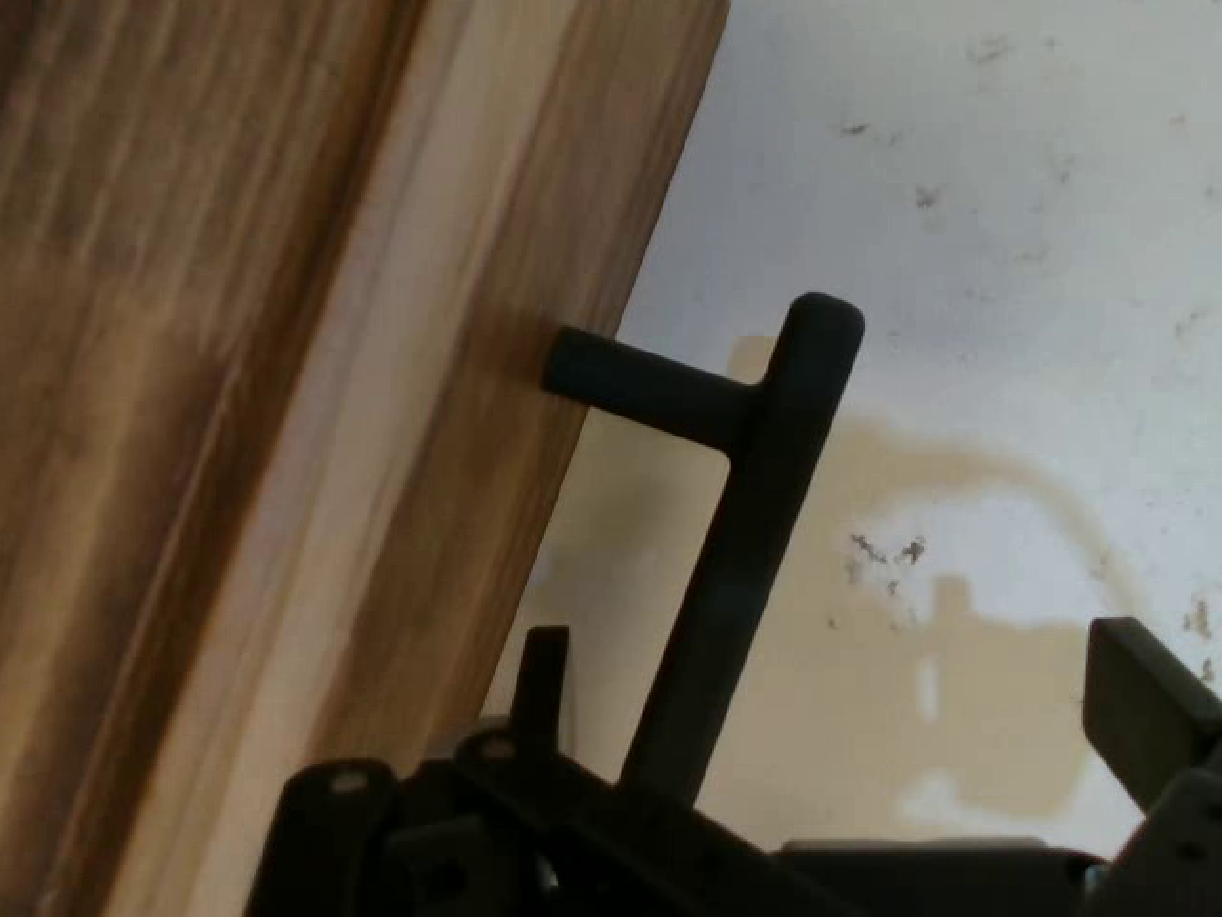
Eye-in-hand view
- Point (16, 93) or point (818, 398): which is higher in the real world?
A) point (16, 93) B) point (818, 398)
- A)
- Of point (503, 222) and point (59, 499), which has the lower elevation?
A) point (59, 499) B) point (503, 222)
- B)
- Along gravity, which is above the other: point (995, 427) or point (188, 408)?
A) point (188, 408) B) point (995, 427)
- A)
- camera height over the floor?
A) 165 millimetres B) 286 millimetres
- B)
